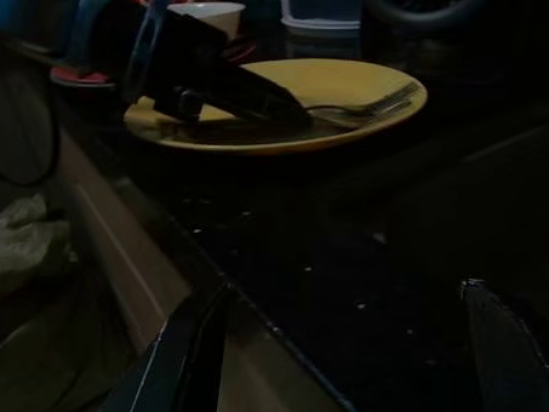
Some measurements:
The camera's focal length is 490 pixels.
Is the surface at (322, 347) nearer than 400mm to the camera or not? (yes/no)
yes
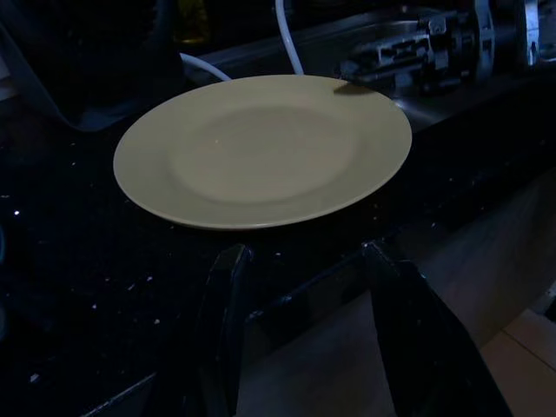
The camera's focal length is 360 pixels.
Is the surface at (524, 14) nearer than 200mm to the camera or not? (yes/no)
no
